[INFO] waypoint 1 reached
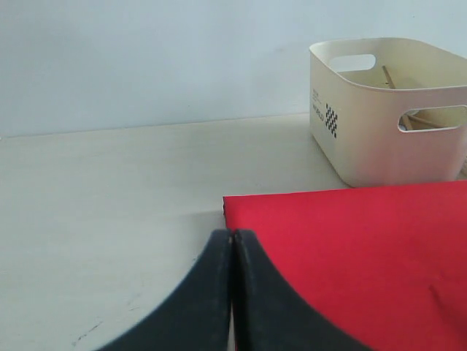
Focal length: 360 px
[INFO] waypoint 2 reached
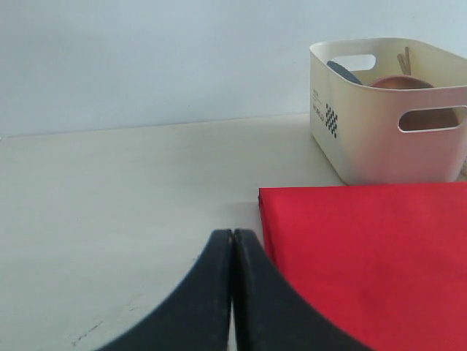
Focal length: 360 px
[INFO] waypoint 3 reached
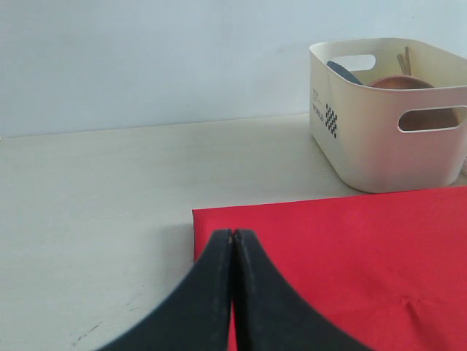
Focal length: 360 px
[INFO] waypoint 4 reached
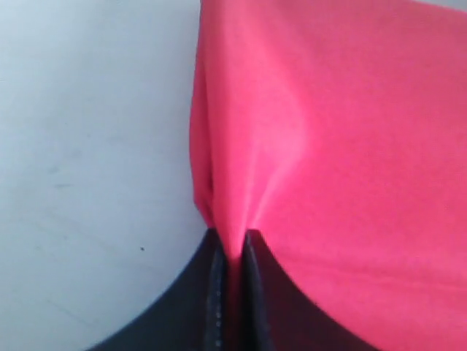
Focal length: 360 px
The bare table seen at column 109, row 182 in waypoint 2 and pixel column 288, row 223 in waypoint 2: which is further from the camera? Between the bare table seen at column 109, row 182 in waypoint 2 and pixel column 288, row 223 in waypoint 2, the greater distance from the camera belongs to the bare table seen at column 109, row 182 in waypoint 2.
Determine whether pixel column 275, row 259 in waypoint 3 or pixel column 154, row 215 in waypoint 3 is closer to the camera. Of the two, pixel column 275, row 259 in waypoint 3 and pixel column 154, row 215 in waypoint 3, the one nearest the camera is pixel column 275, row 259 in waypoint 3.
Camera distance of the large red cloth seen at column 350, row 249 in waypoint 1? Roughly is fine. The range from the camera to the large red cloth seen at column 350, row 249 in waypoint 1 is 359 millimetres.
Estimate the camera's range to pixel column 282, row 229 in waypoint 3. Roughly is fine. The z-distance from the camera to pixel column 282, row 229 in waypoint 3 is 394 millimetres.
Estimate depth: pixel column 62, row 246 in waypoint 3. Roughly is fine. The distance from the camera to pixel column 62, row 246 in waypoint 3 is 405 millimetres.
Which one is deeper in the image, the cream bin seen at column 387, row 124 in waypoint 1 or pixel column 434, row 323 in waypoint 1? Between the cream bin seen at column 387, row 124 in waypoint 1 and pixel column 434, row 323 in waypoint 1, the one that lies farther from the camera is the cream bin seen at column 387, row 124 in waypoint 1.
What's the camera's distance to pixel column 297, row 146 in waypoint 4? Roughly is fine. Pixel column 297, row 146 in waypoint 4 appears at a camera distance of 171 millimetres.
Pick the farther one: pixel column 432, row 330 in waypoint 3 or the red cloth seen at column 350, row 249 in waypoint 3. Comparing the red cloth seen at column 350, row 249 in waypoint 3 and pixel column 432, row 330 in waypoint 3, the more distant object is the red cloth seen at column 350, row 249 in waypoint 3.
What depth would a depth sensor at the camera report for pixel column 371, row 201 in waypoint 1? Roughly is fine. Pixel column 371, row 201 in waypoint 1 is at a depth of 416 millimetres.
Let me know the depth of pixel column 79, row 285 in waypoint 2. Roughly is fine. By my estimate, pixel column 79, row 285 in waypoint 2 is 355 millimetres from the camera.
